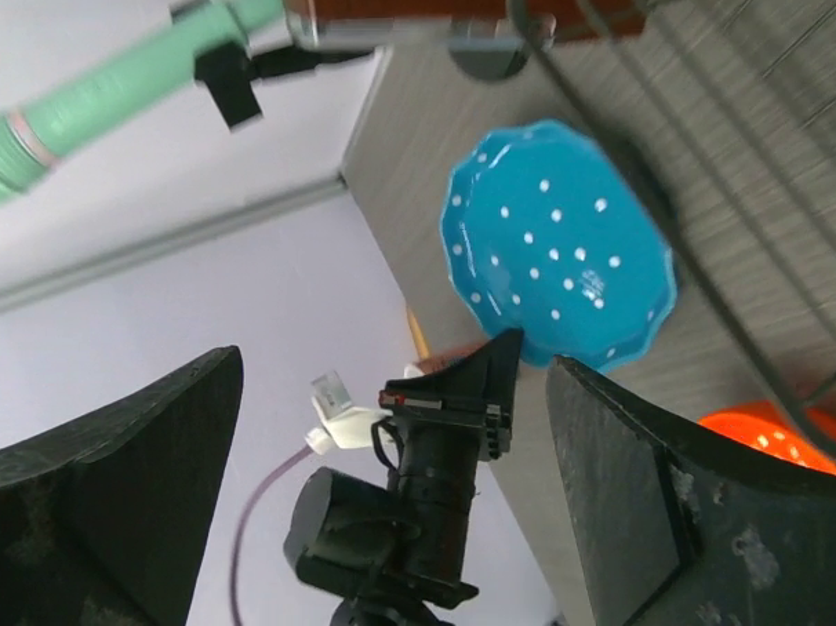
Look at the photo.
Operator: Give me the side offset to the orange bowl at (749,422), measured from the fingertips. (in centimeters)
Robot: right by 19.4 centimeters
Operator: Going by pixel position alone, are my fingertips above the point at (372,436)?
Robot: yep
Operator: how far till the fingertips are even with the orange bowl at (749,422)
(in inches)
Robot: approximately 2.9 inches
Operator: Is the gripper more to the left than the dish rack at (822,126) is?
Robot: yep
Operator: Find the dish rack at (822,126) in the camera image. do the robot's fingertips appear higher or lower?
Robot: lower
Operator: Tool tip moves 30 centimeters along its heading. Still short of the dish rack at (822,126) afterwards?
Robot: nope
